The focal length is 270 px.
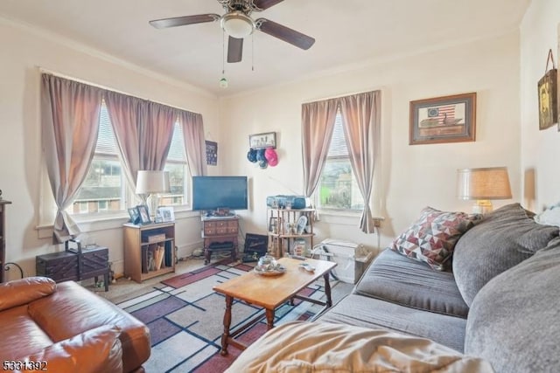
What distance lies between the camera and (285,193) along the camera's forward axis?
4.09 meters

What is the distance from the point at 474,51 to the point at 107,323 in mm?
3858

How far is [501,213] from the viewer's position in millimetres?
1847

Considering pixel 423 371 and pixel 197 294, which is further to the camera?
pixel 197 294

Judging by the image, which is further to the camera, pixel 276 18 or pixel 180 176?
pixel 180 176

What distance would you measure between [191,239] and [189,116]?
1922mm

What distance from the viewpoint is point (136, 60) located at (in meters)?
3.32

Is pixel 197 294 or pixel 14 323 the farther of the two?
pixel 197 294

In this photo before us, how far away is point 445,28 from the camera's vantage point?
2652mm

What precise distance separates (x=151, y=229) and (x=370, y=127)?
301cm

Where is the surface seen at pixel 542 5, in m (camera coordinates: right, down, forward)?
(1.96, -1.35, 2.03)

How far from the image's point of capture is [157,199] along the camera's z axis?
12.3ft

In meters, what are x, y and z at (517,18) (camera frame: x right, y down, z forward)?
(2.19, -1.55, 2.49)

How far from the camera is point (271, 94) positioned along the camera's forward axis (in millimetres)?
4207

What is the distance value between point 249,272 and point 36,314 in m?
1.30

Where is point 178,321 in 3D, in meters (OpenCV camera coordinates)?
(-0.86, 1.15, 2.29)

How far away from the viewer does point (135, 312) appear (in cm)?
247

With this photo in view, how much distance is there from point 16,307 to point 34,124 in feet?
6.35

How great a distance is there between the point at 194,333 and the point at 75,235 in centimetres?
177

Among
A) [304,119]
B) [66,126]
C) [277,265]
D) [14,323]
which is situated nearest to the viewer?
[14,323]

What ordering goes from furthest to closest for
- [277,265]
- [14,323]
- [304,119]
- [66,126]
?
[304,119]
[66,126]
[277,265]
[14,323]

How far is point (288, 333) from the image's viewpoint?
693 mm

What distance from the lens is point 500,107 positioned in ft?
8.91
